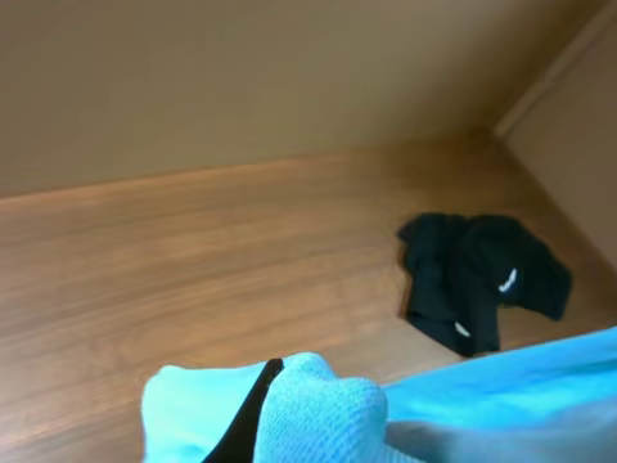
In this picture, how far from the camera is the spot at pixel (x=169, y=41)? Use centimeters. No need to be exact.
Close to 55 centimeters.
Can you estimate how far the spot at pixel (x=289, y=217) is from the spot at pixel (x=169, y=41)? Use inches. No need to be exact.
~13 inches
